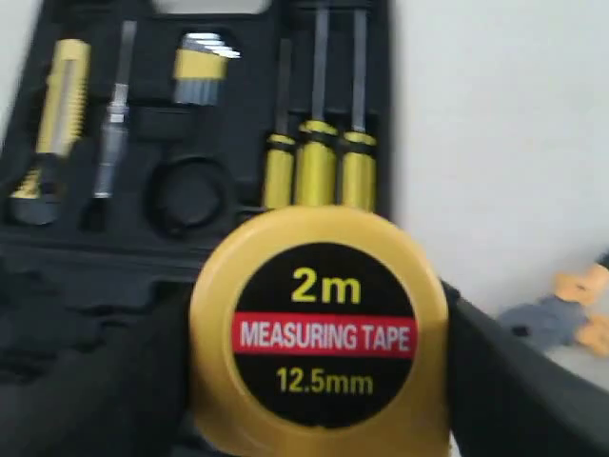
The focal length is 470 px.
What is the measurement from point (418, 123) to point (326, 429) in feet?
0.858

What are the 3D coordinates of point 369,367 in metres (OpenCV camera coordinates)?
(0.011, 0.027, 0.081)

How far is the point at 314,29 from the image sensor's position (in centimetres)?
33.3

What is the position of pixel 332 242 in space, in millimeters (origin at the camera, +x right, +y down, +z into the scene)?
(7, 7, 105)

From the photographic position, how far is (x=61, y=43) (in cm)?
35.6

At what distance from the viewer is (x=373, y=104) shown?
30.4cm

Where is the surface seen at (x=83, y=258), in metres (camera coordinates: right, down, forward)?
(-0.136, 0.031, 0.292)

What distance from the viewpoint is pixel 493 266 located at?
28.4cm

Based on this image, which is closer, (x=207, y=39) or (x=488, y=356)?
(x=488, y=356)

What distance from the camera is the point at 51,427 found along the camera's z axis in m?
0.066

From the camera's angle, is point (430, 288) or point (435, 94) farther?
point (435, 94)

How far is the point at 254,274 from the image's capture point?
0.104 metres

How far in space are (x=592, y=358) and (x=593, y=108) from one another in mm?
157

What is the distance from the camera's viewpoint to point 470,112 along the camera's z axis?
31.6 centimetres

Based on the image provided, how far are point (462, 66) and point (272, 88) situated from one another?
133 millimetres

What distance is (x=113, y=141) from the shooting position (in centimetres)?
32.4

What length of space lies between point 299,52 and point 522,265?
201mm

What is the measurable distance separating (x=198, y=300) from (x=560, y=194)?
0.862 feet

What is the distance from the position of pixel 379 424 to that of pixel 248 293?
4.8 centimetres

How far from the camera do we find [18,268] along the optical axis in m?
0.295

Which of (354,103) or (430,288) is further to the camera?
(354,103)
